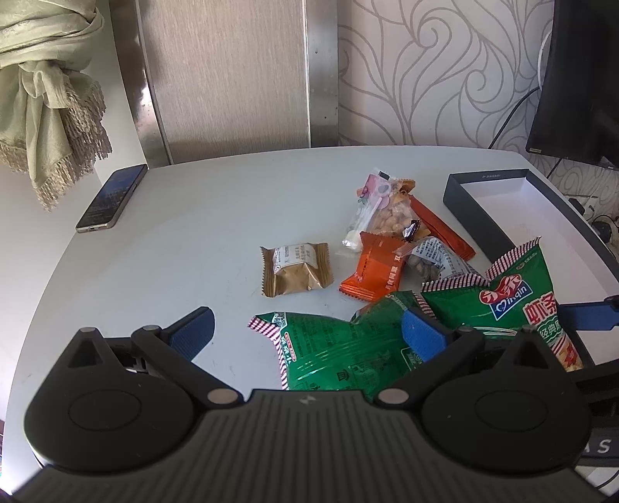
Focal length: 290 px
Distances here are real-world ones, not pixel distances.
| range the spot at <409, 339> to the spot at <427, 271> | 12.9 centimeters |
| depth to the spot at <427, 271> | 23.4 centimeters |
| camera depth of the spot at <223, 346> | 22.1 centimeters |
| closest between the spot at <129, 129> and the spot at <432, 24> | the spot at <432, 24> |
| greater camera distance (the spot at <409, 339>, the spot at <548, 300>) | the spot at <548, 300> |
